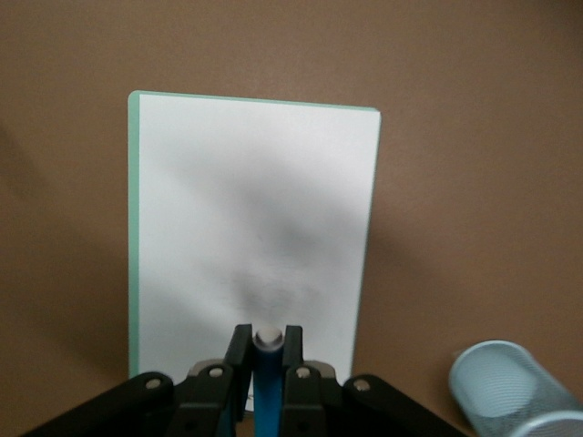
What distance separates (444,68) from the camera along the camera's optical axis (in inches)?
11.57

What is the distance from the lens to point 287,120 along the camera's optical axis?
30.6 centimetres

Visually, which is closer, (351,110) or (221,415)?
(221,415)

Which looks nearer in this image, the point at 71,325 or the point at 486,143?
the point at 486,143

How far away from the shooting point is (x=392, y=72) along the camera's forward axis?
0.296m

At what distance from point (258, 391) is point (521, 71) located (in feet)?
1.042

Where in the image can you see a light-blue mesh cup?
(510, 382)

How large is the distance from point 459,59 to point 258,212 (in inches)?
8.46

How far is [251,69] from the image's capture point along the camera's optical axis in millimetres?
301

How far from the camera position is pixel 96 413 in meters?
0.097

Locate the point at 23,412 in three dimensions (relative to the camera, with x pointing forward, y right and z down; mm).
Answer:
(371, -286, 204)

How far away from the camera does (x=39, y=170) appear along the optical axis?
0.325 m

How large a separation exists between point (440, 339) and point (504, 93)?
228mm

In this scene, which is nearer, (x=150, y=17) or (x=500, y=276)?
(x=150, y=17)

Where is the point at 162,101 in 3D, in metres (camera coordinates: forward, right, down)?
(0.308, -0.115, -0.104)

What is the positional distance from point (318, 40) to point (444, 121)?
0.418 ft

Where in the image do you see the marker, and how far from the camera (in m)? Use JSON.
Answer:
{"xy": [268, 382], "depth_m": 0.153}

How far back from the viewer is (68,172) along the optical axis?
0.324 meters

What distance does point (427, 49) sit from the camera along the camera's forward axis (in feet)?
0.958
